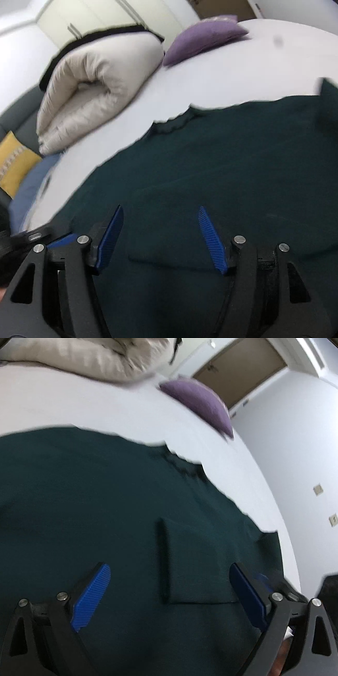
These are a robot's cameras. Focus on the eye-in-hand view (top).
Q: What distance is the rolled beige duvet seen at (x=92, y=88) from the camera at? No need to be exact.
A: ~580 mm
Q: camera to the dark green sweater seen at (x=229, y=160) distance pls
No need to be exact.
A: ~173 mm
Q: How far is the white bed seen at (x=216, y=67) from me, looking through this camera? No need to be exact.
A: ~365 mm
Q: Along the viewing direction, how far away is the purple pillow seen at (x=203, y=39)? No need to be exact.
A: ~489 mm
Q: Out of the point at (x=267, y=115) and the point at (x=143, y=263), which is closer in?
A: The point at (x=143, y=263)
